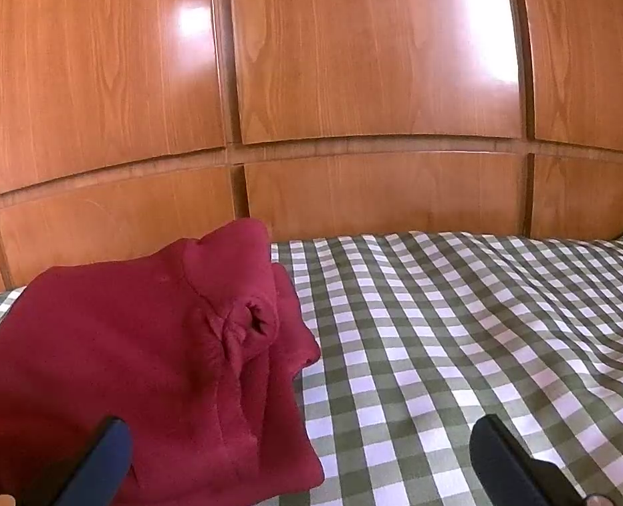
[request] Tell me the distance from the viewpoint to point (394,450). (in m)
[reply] 0.185 m
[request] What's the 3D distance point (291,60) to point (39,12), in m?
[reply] 0.346 m
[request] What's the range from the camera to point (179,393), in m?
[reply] 0.168 m
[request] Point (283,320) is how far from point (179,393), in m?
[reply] 0.091 m
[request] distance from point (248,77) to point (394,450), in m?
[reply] 0.416 m
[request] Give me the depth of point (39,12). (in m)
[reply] 0.383 m
